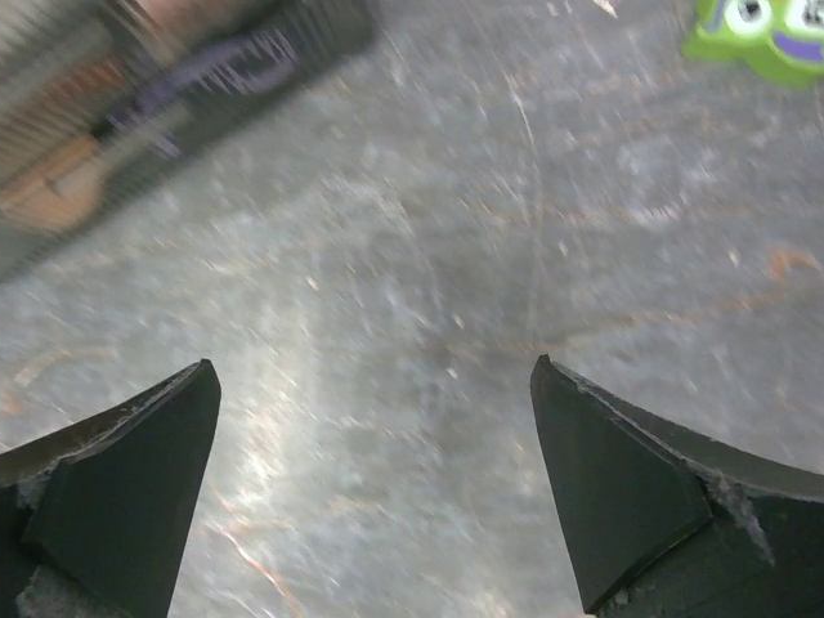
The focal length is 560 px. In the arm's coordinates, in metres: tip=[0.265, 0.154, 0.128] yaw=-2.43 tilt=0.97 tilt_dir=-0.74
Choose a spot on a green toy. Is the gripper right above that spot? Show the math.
Green toy: at (801, 39)
Where the gripper would land: (419, 363)
Error right in the image ≈ 0.158 m
Error up in the image ≈ 0.130 m
Image right, in the arm's axes = (cos(yaw), sin(yaw)) = (cos(-2.43), sin(-2.43)) = (-0.757, -0.653)
Image up, in the arm's axes = (-sin(yaw), cos(yaw)) = (0.653, -0.757)
Move = error right · image right + error up · image up = 0.158 · (-0.757, -0.653) + 0.130 · (0.653, -0.757) = (-0.035, -0.202) m
Goal = tip + move = (0.265, 0.154) + (-0.035, -0.202) = (0.230, -0.048) m
Length of the move = √((-0.035)² + (-0.202)²) = 0.205 m
Lined up (within 0.02 m)? 0.205 ≥ 0.02, so no
